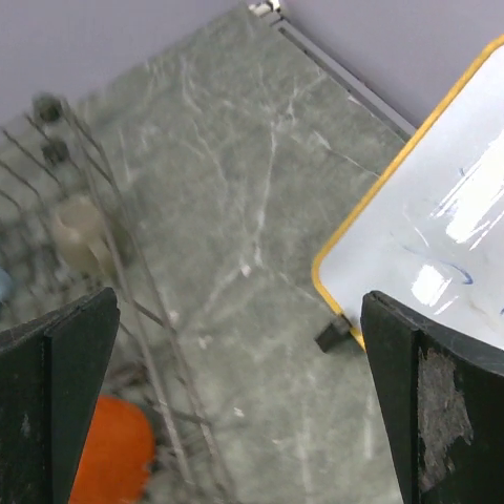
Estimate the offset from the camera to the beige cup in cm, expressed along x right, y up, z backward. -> [-16.1, 1.9, -38.0]
